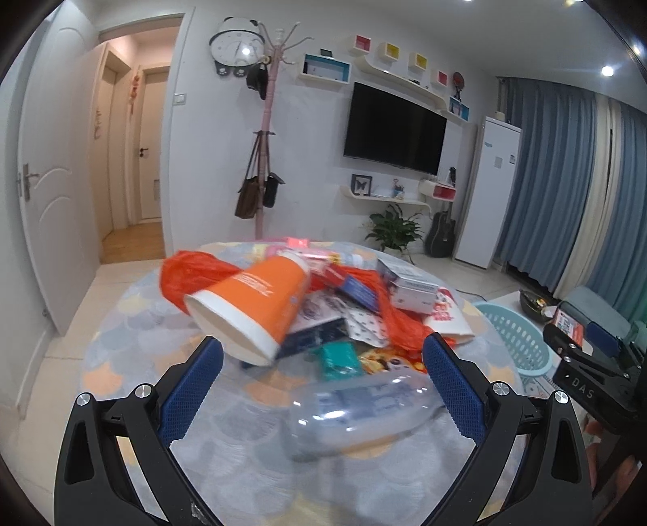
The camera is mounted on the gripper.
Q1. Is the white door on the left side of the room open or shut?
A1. The white door is open.

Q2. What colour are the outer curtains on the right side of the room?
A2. The outer curtains are blue.

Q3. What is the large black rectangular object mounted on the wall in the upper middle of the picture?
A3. It is a flat-screen television.

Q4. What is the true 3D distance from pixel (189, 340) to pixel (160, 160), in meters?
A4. ~1.67m

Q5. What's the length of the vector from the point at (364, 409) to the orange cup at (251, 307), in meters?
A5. ~0.12m

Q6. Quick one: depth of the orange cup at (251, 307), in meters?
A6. ~0.20m

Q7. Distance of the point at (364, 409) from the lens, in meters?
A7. ~0.16m

